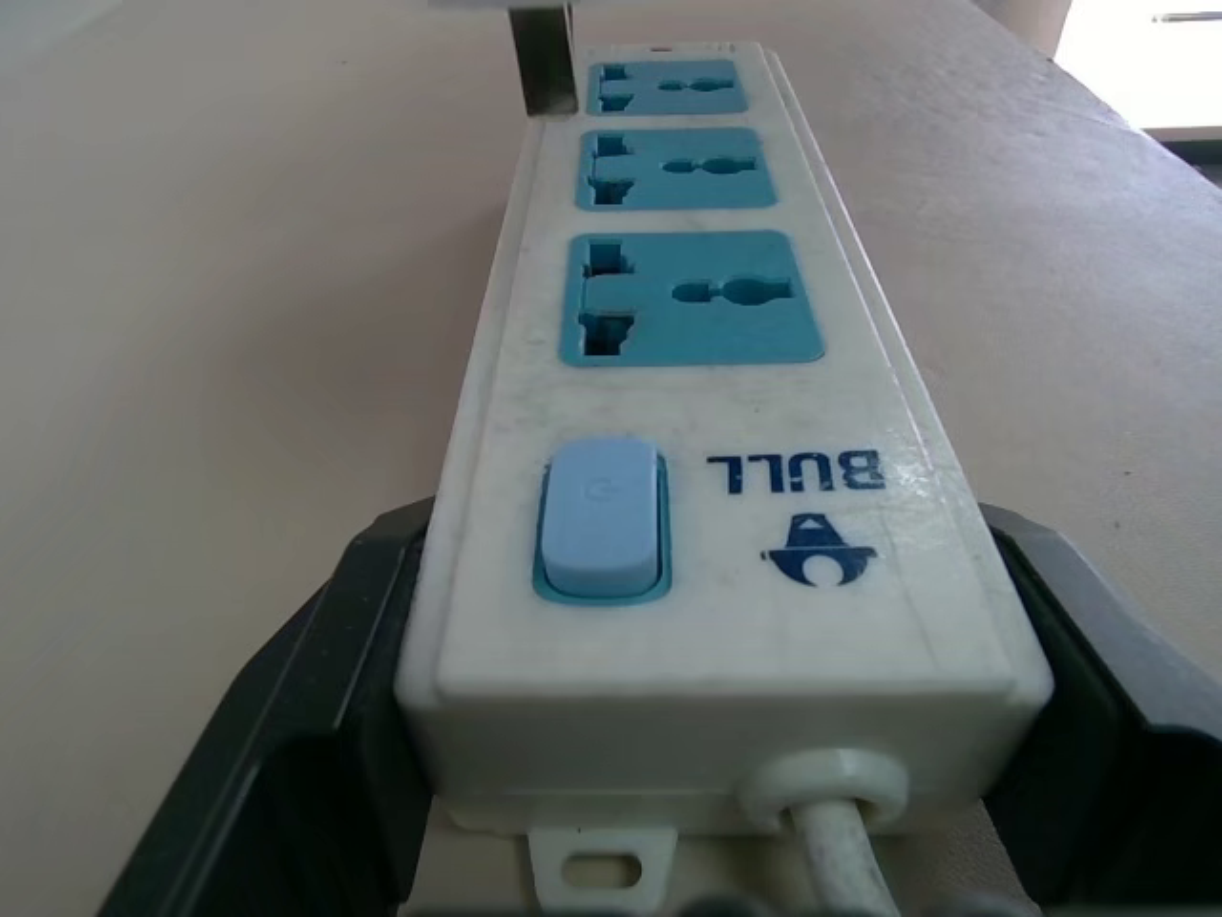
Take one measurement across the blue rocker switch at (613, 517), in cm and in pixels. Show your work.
Actual size ≈ 1.1 cm
Edge pixels: (543, 517), (657, 517)
Apparent size = 657 − 543 = 114 px
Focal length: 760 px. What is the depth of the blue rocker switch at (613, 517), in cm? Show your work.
Distance = focal length × actual size ÷ apparent size = 760 × 1.1 ÷ 114 = 7.3 cm
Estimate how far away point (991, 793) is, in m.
0.073
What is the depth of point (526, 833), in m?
0.081
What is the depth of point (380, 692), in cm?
6.3
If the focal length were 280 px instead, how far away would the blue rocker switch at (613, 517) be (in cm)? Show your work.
Distance = focal length × actual size ÷ apparent size = 280 × 1.1 ÷ 114 = 2.7 cm
